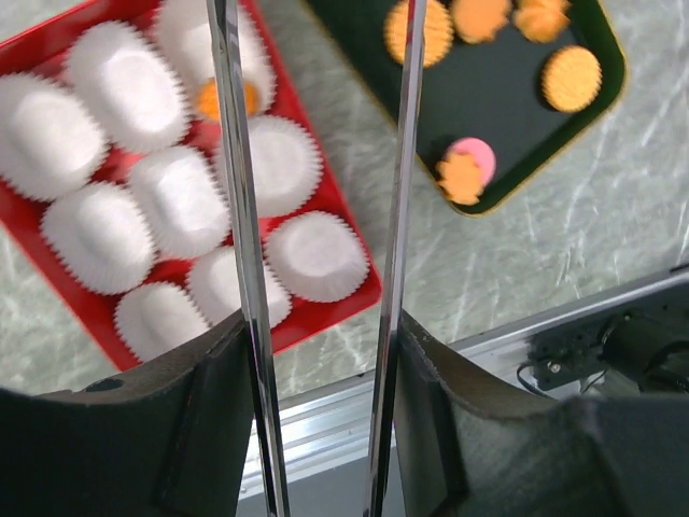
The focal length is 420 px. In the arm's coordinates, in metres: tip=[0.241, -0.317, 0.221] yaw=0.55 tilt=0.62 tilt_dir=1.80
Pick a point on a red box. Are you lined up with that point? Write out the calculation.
Red box: at (37, 51)
Spot straight below the gripper: (285, 216)
Offset right in the image ≈ -0.147 m
Offset up in the image ≈ 0.107 m
Image right, in the arm's axes = (cos(yaw), sin(yaw)) = (cos(0.55), sin(0.55)) = (0.853, 0.523)
Image up, in the arm's axes = (-sin(yaw), cos(yaw)) = (-0.523, 0.853)
Move = offset right * image right + offset up * image up = -0.147 * (0.853, 0.523) + 0.107 * (-0.523, 0.853) = (-0.181, 0.014) m
Target = tip + move = (0.241, -0.317) + (-0.181, 0.014) = (0.060, -0.303) m
Length of the move = sqrt((-0.181)^2 + 0.014^2) = 0.182 m
Lined up (within 0.02 m)? 0.182 >= 0.02, so no
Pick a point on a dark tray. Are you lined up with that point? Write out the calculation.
Dark tray: at (481, 92)
Spot straight below the gripper: (285, 216)
Offset right in the image ≈ 0.164 m
Offset up in the image ≈ 0.093 m
Image right, in the arm's axes = (cos(yaw), sin(yaw)) = (cos(0.55), sin(0.55)) = (0.853, 0.523)
Image up, in the arm's axes = (-sin(yaw), cos(yaw)) = (-0.523, 0.853)
Move = offset right * image right + offset up * image up = 0.164 * (0.853, 0.523) + 0.093 * (-0.523, 0.853) = (0.091, 0.165) m
Target = tip + move = (0.241, -0.317) + (0.091, 0.165) = (0.332, -0.152) m
Length of the move = sqrt(0.091^2 + 0.165^2) = 0.188 m
Lined up (within 0.02 m)? 0.188 >= 0.02, so no
